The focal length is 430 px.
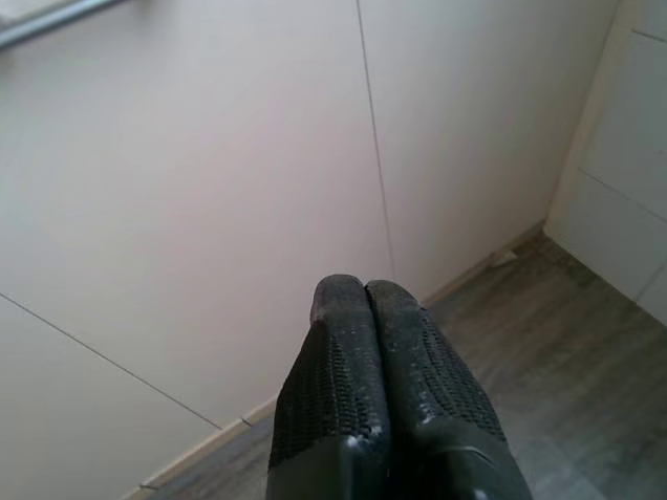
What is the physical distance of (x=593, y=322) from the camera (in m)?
0.807

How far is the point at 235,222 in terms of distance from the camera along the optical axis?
44.8cm

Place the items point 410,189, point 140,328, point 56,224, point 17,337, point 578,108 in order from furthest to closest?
point 578,108
point 410,189
point 140,328
point 17,337
point 56,224

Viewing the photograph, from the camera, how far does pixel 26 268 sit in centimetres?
36.2

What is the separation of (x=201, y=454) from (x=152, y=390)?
0.260m

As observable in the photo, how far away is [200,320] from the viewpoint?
0.518 meters

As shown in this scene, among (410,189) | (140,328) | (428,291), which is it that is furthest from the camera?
(428,291)

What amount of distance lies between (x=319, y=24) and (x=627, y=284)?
774mm

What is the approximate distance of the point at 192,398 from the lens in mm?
627

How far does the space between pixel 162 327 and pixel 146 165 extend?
0.699ft

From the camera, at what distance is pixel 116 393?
1.722 ft

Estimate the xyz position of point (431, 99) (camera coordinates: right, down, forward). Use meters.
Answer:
(0.110, -0.170, 0.476)

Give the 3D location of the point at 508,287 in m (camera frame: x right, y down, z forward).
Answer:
(0.354, 0.077, 0.856)

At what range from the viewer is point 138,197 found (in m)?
0.373

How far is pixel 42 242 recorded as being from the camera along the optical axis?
1.161 ft

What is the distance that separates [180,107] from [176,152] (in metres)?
0.040

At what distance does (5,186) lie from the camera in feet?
1.022

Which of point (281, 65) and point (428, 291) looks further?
point (428, 291)

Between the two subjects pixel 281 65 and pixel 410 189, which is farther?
pixel 410 189

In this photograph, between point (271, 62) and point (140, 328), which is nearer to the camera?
point (271, 62)

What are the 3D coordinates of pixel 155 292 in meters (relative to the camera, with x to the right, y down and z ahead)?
(-0.189, 0.046, 0.453)

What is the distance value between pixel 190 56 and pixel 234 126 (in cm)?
7.1

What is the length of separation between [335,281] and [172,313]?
435 millimetres
